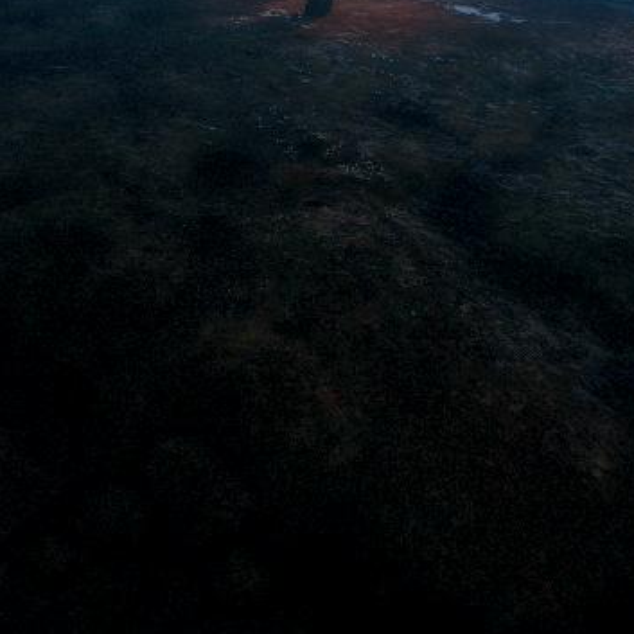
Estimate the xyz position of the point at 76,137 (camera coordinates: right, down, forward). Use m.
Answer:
(-2.15, -1.61, 4.70)

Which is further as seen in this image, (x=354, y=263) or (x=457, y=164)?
(x=457, y=164)

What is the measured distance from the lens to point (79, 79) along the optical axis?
18.7ft

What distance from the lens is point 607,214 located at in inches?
182

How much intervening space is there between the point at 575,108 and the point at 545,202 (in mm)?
2689

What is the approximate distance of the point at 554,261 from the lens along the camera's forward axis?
159 inches

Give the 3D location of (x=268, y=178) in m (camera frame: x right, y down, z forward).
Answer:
(-0.38, -1.10, 4.38)

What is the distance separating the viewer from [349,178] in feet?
14.5

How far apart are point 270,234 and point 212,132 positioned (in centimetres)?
186

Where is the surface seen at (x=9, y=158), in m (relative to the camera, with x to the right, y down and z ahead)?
(-2.51, -1.28, 4.24)

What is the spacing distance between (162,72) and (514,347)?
189 inches

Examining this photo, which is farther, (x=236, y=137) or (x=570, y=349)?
(x=236, y=137)

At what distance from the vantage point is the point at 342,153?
4.95 m

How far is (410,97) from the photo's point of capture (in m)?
6.41

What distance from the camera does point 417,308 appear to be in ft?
10.7

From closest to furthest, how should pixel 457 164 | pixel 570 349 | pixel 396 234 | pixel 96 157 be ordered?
pixel 570 349 < pixel 396 234 < pixel 96 157 < pixel 457 164

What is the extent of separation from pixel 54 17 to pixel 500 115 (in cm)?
635

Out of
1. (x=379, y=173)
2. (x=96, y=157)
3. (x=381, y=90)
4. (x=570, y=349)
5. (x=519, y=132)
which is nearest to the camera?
(x=570, y=349)

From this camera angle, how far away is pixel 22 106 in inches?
199

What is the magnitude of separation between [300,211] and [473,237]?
1.23 m

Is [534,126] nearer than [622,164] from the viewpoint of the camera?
No

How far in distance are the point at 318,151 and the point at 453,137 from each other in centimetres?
157

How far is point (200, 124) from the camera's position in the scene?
5.03 m
